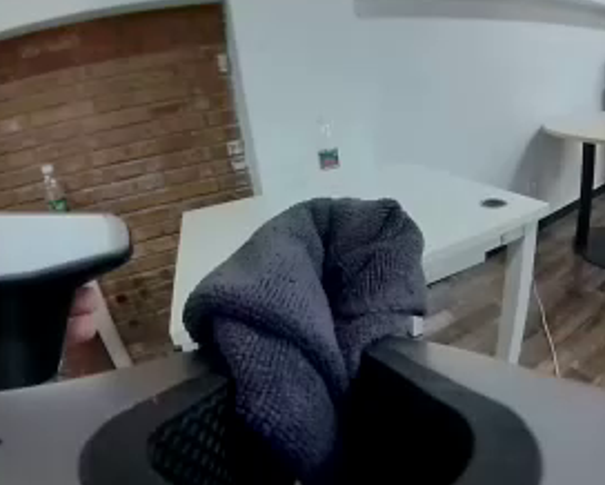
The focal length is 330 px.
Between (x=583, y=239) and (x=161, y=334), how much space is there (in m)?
2.286

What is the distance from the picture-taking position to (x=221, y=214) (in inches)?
36.61

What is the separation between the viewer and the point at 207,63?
3.323 ft

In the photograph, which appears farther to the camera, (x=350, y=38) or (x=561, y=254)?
(x=561, y=254)

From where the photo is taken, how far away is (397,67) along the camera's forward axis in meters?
1.242

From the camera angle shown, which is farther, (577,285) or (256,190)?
(577,285)

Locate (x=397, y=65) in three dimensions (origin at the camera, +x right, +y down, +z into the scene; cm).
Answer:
(39.9, -72.9, 123.8)

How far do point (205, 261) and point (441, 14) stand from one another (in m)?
1.448

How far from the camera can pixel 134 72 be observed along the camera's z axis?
94.7cm

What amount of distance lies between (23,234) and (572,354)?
163.1 centimetres

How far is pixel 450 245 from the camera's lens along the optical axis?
1.930 feet

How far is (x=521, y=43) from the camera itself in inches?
56.07

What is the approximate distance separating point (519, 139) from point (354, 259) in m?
2.015

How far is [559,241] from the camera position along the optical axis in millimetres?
1815

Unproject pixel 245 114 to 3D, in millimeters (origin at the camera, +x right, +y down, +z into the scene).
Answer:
(-183, -397, 997)

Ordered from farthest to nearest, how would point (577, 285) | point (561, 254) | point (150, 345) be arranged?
point (561, 254)
point (577, 285)
point (150, 345)

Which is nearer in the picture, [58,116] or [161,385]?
[161,385]

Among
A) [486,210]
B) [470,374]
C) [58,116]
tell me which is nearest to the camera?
[470,374]

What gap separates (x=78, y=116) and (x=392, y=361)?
1215mm

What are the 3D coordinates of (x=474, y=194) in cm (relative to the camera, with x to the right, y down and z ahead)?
(42.1, -10.5, 75.8)

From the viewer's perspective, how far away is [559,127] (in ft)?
4.814

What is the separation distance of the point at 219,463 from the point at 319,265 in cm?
6.3

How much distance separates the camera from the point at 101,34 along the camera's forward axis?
0.863 m
